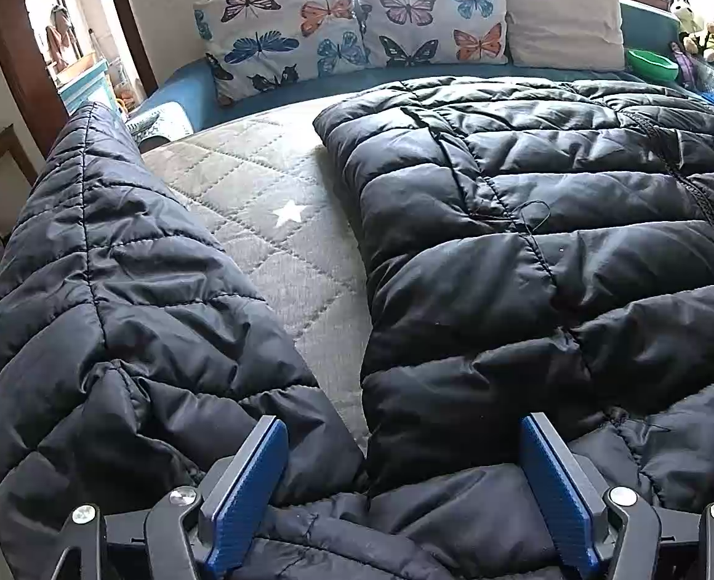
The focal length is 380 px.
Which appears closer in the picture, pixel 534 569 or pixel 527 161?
pixel 534 569

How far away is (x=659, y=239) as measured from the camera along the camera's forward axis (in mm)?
138

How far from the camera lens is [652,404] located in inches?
4.03

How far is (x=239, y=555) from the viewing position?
0.225 feet

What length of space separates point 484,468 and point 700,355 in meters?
0.105

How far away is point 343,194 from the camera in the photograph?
0.244 metres

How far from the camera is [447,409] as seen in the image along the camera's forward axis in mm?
112

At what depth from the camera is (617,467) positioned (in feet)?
0.290

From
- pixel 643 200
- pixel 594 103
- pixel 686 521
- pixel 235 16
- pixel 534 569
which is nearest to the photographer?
pixel 686 521

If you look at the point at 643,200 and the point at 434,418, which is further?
the point at 643,200

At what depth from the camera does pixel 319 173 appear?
0.877ft

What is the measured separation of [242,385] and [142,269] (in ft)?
0.227

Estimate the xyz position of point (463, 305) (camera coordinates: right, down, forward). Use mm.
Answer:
(38, 5, 133)

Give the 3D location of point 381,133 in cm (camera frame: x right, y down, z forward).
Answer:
(1.3, -9.3, 21.3)

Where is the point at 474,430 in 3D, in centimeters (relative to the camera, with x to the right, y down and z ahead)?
(3.6, 4.3, 10.8)

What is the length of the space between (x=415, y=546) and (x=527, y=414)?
55 millimetres

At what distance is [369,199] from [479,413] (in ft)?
0.367

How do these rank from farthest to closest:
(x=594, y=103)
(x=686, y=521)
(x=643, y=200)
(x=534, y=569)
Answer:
(x=594, y=103) > (x=643, y=200) > (x=534, y=569) > (x=686, y=521)

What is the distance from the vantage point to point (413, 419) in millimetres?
112

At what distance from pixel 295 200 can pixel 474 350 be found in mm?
173

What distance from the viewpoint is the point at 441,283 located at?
0.460 ft

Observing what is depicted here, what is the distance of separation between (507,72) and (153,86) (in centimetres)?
149.5

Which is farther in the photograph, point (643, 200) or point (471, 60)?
point (471, 60)
